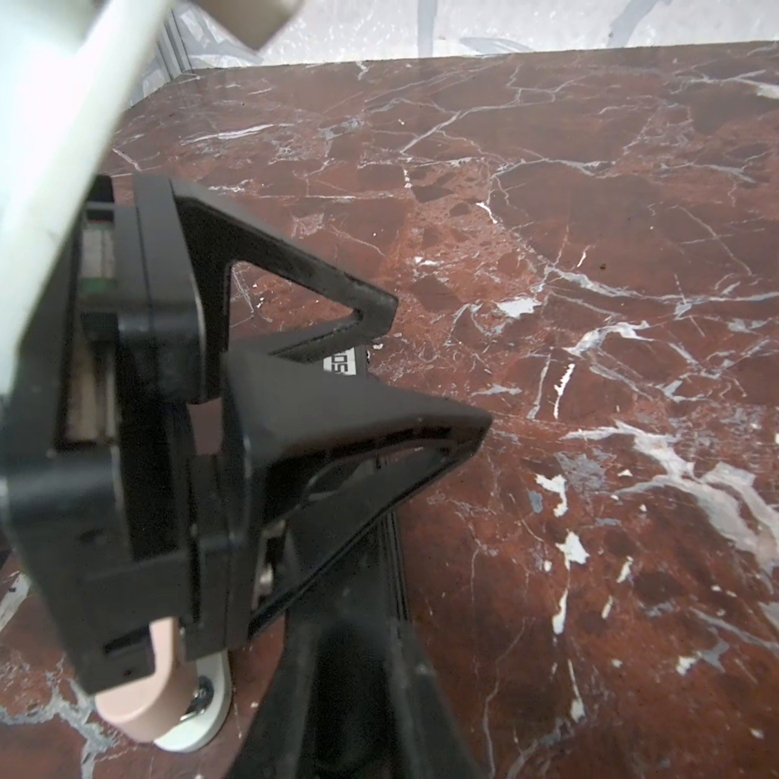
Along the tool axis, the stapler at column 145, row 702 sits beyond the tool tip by 0.3 inches.
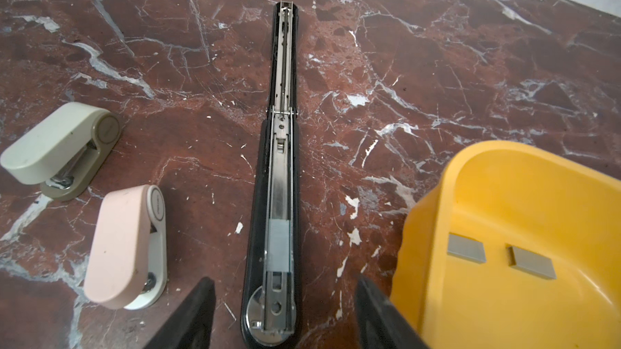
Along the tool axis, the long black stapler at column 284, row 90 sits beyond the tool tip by 5.3 inches.
